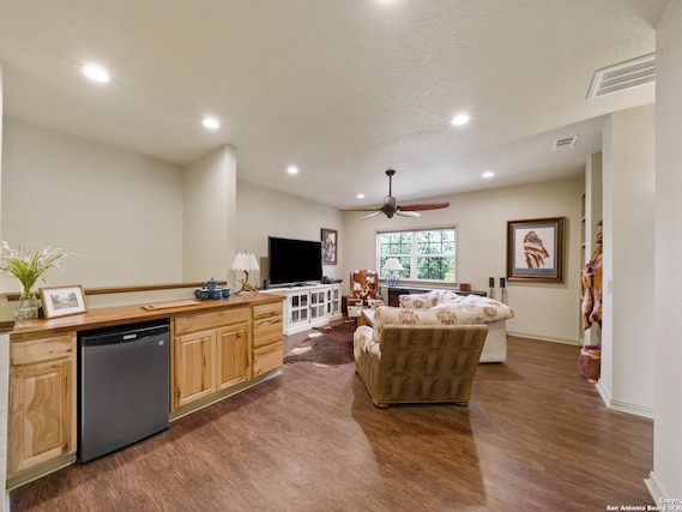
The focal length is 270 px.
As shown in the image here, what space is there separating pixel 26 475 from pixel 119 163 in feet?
10.1

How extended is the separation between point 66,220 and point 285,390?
9.95 ft

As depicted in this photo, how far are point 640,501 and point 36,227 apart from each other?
17.1 feet

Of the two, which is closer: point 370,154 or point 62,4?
point 62,4

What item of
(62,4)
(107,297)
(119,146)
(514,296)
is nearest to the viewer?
(62,4)

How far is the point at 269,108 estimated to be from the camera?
243cm

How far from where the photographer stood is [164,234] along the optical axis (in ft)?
11.7

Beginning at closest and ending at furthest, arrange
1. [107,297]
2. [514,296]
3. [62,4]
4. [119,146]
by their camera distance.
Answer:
1. [62,4]
2. [107,297]
3. [119,146]
4. [514,296]

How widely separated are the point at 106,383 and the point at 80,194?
2.31 meters

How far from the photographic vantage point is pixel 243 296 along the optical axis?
3.08m

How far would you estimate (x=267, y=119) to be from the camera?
2.62 meters

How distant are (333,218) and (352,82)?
15.6 feet

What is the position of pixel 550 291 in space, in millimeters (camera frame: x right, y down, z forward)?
(3560, 618, 4834)

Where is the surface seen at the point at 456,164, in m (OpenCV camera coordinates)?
(1.63, -1.31, 3.98)

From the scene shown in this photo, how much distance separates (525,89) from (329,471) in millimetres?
3182

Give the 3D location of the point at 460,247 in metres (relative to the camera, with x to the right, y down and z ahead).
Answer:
(2.40, -0.17, 5.62)

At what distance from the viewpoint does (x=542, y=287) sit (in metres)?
4.90

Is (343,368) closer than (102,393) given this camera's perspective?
No

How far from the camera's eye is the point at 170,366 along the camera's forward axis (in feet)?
7.05

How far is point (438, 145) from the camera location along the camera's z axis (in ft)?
10.9

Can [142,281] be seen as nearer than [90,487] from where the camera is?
No

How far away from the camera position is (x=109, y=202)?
3.08 meters

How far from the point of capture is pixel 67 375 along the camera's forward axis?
166 centimetres
